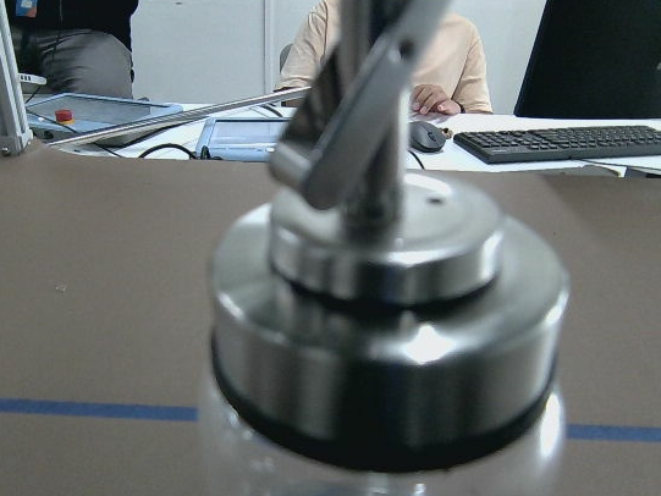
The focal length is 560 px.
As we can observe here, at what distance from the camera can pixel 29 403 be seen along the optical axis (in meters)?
0.293

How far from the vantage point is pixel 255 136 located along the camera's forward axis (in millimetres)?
992

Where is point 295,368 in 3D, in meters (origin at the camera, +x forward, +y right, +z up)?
(0.185, -0.012, -0.040)

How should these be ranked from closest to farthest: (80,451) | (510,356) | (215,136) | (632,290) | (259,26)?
(510,356), (80,451), (632,290), (215,136), (259,26)

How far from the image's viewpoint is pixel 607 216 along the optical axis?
1.832 feet

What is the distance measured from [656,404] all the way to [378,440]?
0.213 metres

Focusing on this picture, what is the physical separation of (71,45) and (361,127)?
1.516m

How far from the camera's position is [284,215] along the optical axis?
0.207m

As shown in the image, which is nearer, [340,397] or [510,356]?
[340,397]

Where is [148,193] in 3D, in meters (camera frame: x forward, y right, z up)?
(0.556, -0.181, 0.054)

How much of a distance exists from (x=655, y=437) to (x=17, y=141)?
0.637m

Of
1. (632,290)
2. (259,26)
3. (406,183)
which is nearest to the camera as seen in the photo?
(406,183)

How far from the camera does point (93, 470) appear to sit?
257 mm

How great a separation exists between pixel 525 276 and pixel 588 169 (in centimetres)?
60.7

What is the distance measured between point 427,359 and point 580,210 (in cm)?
44.7

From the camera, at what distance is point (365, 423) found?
0.187 metres

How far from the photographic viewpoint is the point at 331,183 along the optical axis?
0.558 ft

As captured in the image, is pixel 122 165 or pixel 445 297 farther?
pixel 122 165

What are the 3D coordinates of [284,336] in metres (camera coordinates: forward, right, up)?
(0.186, -0.015, -0.029)

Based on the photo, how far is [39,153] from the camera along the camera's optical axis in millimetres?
635

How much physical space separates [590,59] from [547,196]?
23.5cm

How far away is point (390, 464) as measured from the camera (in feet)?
0.636

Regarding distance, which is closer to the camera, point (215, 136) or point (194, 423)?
point (194, 423)
